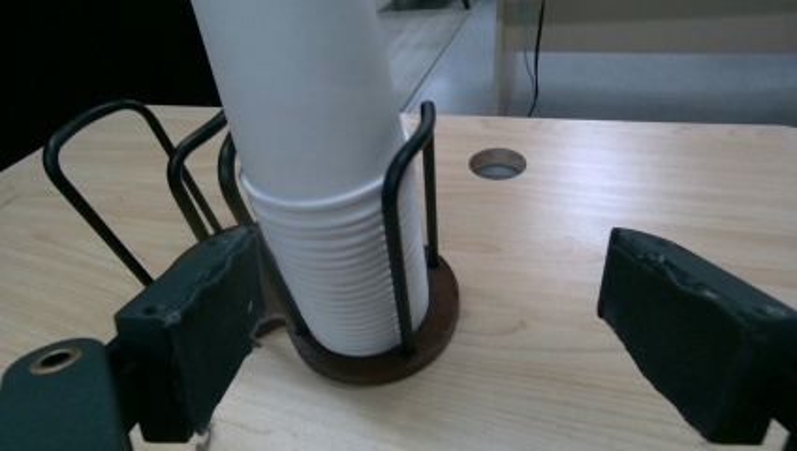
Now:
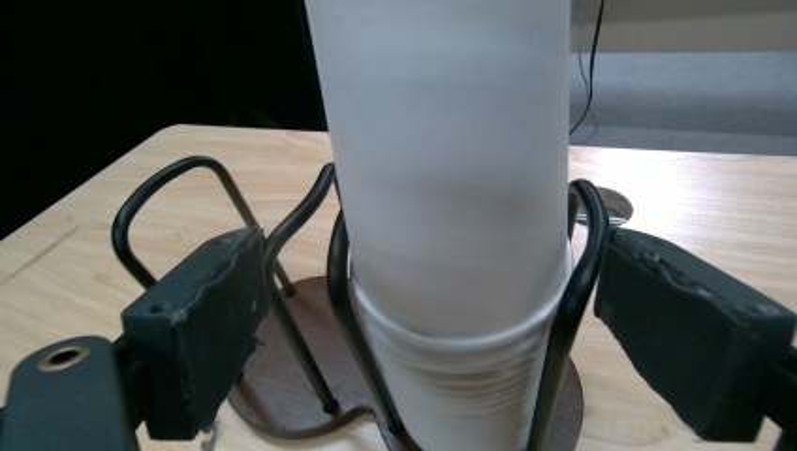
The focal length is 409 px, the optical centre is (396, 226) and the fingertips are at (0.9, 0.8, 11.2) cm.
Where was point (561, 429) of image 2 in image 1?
[437, 324]
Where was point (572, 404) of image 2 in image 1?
[448, 306]
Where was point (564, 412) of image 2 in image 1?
[441, 311]
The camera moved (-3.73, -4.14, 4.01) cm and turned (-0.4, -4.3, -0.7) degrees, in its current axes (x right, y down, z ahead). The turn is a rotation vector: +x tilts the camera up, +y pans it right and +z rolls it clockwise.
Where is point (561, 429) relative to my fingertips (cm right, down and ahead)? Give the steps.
Match in image 1: (437, 324)
Lens distortion: small
With the camera's turn undone = (437, 324) rotated by (0.4, 4.3, 0.7) degrees = (467, 323)
Parallax in y = 323 - 429 = -106 px
Pixels from centre = 323 - 226 = 97 px
Depth = (focal length * move down - pixels from centre * move ahead) / parallax = (409 * (-4.14) - 97 * 4.01) / (-106) = (-1693.26 - 388.97) / (-106) = -2082.23 / (-106) = 19.6 cm
Right of the camera = (x - centre x) * depth / focal length = (561 - 396) * 19.6 / 409 = 7.9 cm
Down from the camera = (y - centre y) * depth / focal length = (429 - 226) * 19.6 / 409 = 9.7 cm
Offset = (right, down, depth) - fingertips = (7.9, 9.7, 19.6) - (0.9, 0.8, 11.2) = (7.0, 8.9, 8.4) cm
Between the fingers? no
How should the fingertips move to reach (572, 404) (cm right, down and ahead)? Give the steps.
Match in image 1: (448, 306)
Lens distortion: small
With the camera's turn undone = (448, 306) rotated by (0.4, 4.3, 0.7) degrees = (478, 305)
Parallax in y = 305 - 404 = -99 px
Pixels from centre = 305 - 226 = 79 px
Depth = (focal length * move down - pixels from centre * move ahead) / parallax = (409 * (-4.14) - 79 * 4.01) / (-99) = (-1693.26 - 316.79) / (-99) = -2010.05 / (-99) = 20.3 cm
Right of the camera = (x - centre x) * depth / focal length = (572 - 396) * 20.3 / 409 = 8.7 cm
Down from the camera = (y - centre y) * depth / focal length = (404 - 226) * 20.3 / 409 = 8.8 cm
Offset = (right, down, depth) - fingertips = (8.7, 8.8, 20.3) - (0.9, 0.8, 11.2) = (7.8, 8.0, 9.1) cm
Between the fingers? no
